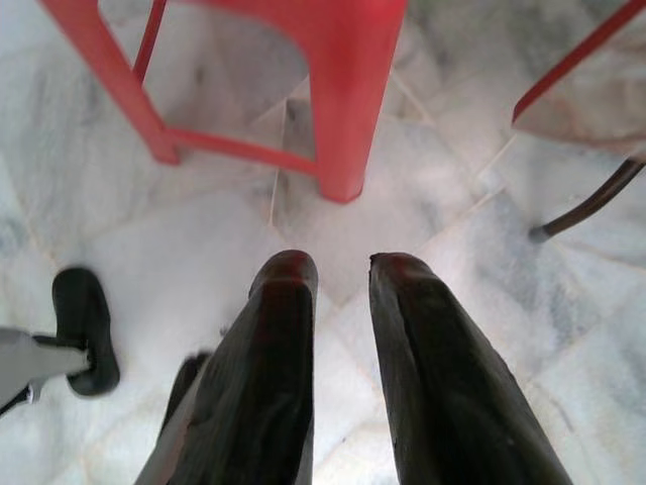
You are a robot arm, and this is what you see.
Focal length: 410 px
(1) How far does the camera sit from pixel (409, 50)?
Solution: 67.7 centimeters.
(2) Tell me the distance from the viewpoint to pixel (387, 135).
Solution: 66.6 centimeters.
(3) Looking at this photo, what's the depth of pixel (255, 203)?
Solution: 64.8 centimeters.
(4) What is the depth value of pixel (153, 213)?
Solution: 64.0 centimeters.
